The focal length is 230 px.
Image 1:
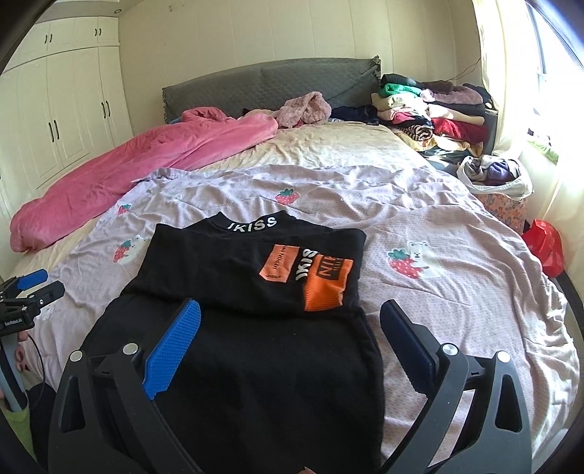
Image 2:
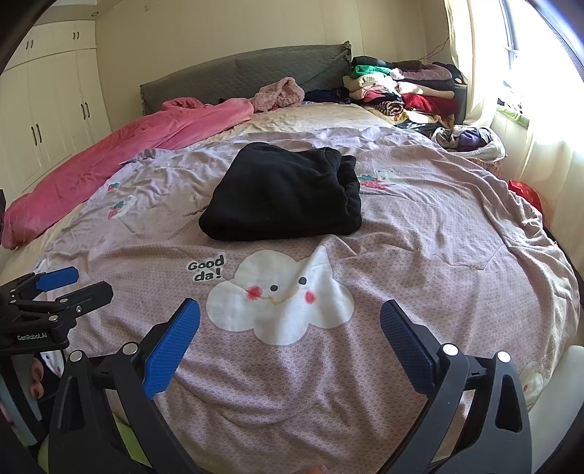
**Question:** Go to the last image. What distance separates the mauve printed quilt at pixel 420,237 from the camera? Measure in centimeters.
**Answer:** Approx. 22.3 cm

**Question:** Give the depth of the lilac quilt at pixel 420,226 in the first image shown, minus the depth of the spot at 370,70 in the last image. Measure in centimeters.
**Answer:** -93.7 cm

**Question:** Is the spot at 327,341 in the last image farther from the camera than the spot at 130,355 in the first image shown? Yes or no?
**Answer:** Yes

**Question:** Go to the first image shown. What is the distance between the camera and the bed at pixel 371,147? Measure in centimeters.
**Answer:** Approx. 89.8 cm

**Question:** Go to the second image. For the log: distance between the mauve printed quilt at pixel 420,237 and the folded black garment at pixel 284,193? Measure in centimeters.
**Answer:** Approx. 16.6 cm

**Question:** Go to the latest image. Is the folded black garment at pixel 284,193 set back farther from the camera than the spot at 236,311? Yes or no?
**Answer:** Yes

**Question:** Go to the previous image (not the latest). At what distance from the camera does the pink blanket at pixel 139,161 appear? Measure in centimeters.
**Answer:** Approx. 77.4 cm

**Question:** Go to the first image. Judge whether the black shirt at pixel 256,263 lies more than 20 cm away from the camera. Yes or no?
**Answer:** Yes

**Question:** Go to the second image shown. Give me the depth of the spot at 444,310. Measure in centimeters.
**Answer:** Approx. 15.6 cm

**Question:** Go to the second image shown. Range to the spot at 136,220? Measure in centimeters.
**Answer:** Approx. 36.0 cm

